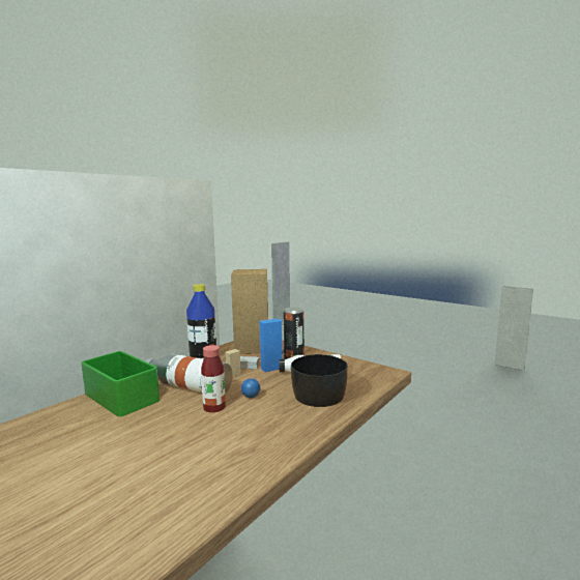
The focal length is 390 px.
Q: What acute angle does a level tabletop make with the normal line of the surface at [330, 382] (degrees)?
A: 1°.
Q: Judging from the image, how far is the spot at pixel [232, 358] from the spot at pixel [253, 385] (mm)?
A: 127 millimetres.
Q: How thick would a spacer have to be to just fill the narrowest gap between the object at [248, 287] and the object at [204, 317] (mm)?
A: 51 millimetres.
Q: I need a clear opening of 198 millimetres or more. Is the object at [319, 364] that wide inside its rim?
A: No.
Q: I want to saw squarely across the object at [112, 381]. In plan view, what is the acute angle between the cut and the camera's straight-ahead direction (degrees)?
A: 41°.
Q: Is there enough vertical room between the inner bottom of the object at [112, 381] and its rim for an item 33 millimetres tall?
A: Yes.
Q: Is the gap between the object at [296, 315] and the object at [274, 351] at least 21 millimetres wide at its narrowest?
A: Yes.
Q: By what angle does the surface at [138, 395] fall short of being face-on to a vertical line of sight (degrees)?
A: 90°.
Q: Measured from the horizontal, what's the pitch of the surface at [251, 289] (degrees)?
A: 90°.
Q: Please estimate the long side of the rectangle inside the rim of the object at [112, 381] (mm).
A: 151 millimetres.
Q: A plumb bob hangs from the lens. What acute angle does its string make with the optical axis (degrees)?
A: 79°.
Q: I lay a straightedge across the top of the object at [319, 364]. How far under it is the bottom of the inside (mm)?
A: 61 millimetres.
